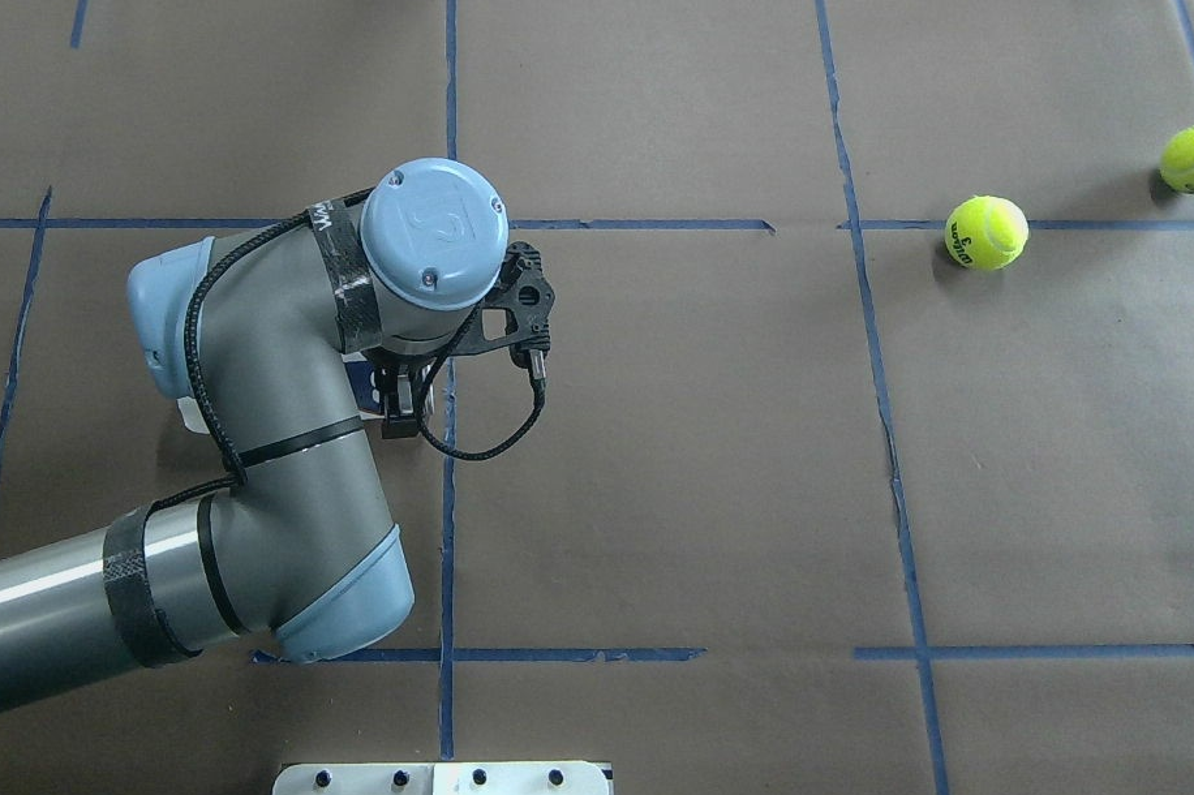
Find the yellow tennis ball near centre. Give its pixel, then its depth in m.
(982, 232), 0.836 m
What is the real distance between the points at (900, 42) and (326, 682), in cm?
86.2
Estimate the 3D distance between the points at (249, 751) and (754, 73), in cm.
81.1
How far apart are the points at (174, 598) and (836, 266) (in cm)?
69.5
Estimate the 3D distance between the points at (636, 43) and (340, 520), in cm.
70.5
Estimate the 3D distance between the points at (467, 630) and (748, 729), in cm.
24.0
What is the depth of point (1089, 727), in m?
0.739
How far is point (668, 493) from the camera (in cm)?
80.4
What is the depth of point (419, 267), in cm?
45.0
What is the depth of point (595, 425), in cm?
82.6
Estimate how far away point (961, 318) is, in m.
0.863
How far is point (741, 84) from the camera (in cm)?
95.8
